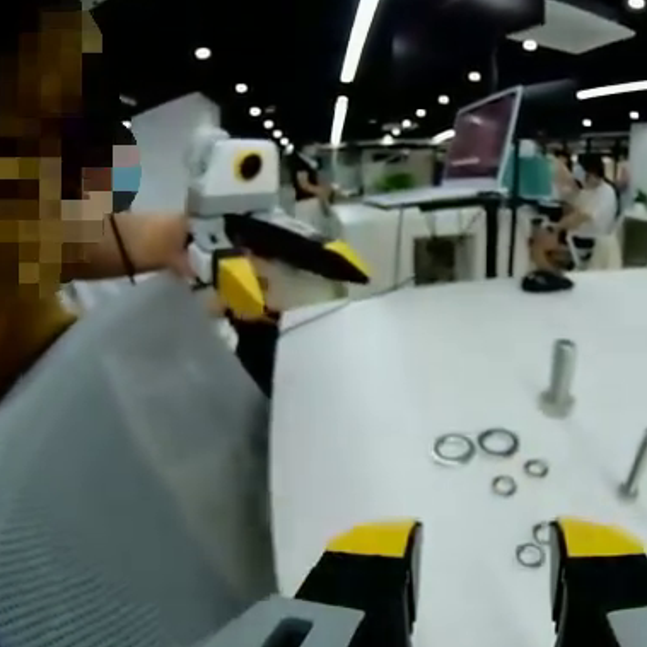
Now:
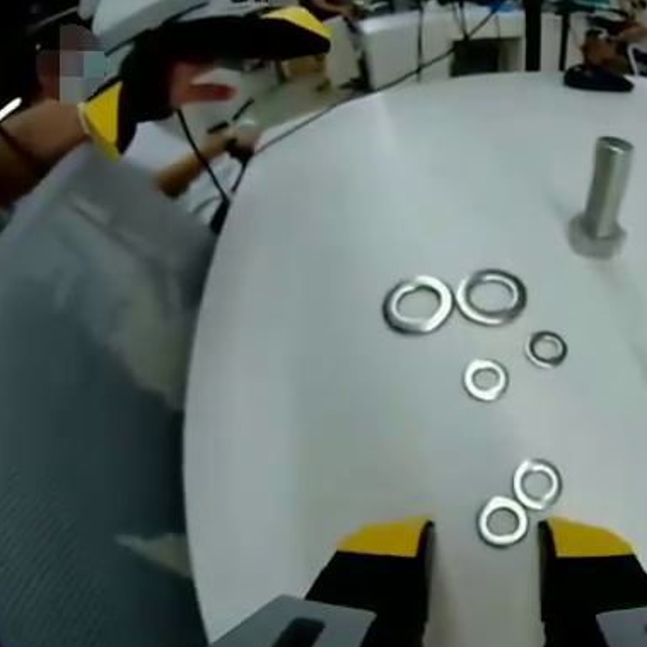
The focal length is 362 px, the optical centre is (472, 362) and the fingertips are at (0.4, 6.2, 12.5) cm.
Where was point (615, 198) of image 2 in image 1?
[567, 379]
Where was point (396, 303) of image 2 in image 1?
[436, 450]
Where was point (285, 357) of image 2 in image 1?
[361, 483]
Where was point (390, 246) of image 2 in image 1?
[418, 414]
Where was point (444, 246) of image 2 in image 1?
[457, 413]
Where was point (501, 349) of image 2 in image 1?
[508, 470]
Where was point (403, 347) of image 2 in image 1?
[446, 473]
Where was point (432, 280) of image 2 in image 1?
[456, 436]
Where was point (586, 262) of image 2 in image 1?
[552, 421]
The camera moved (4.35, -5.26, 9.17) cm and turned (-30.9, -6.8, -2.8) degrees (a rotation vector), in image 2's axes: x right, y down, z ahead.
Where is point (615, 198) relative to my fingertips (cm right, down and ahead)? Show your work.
Match in image 1: (567, 379)
Lens distortion: too large to triangulate
Depth ≈ 16.1 cm
Right of the camera ≈ 7.3 cm
Down from the camera ≈ -8.3 cm
From the fingertips = (right, down, depth) - fingertips = (7.3, -8.3, 16.1) - (0.4, 6.2, 12.5) = (6.9, -14.5, 3.6) cm
Between the fingers? no
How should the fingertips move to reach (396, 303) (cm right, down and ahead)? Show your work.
Match in image 1: (436, 450)
Lens distortion: small
With the camera's turn undone = (436, 450) rotated by (30.9, 6.8, 2.8) degrees = (481, 249)
Disparity in x = 481 - 396 = 85 px
Pixels from centre = 481 - 472 = 9 px
Depth = (focal length × move right - pixels from centre × move ahead) / disparity = (362 × 4.35 - 9 × 9.17) / 85 = (1574.7 - 82.53) / 85 = 1492.17 / 85 = 17.6 cm
Right of the camera = (x - centre x) × depth / focal length = (396 - 472) × 17.6 / 362 = -3.7 cm
Down from the camera = (y - centre y) × depth / focal length = (303 - 362) × 17.6 / 362 = -2.9 cm
From the fingertips = (right, down, depth) - fingertips = (-3.7, -2.9, 17.6) - (0.4, 6.2, 12.5) = (-4.1, -9.1, 5.1) cm
Between the fingers? no
